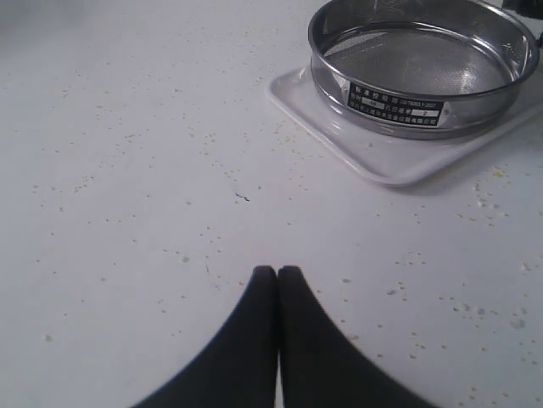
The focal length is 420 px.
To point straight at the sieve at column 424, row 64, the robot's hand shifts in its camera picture up.
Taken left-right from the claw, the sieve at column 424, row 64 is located sixteen centimetres right.
